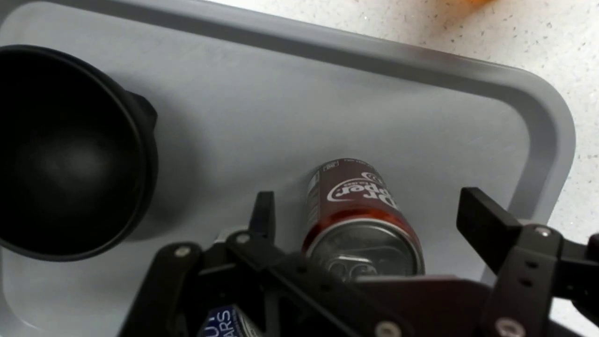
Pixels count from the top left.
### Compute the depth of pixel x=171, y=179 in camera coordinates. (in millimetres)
254 millimetres

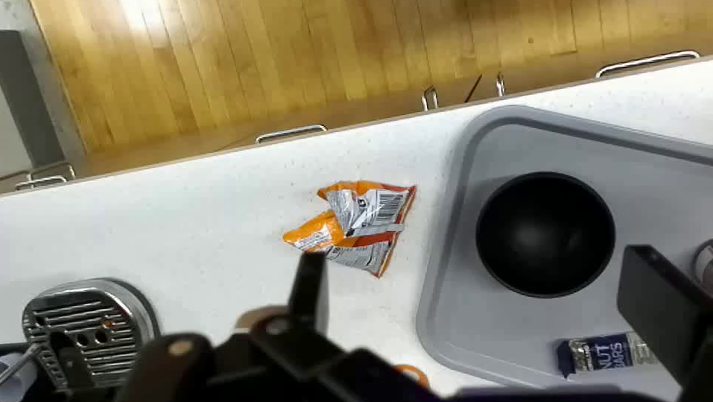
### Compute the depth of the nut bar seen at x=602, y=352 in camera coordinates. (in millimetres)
556 millimetres

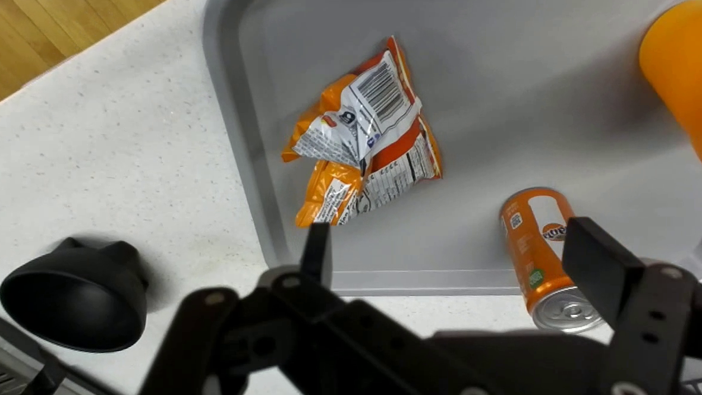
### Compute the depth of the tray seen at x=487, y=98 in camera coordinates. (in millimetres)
308 millimetres

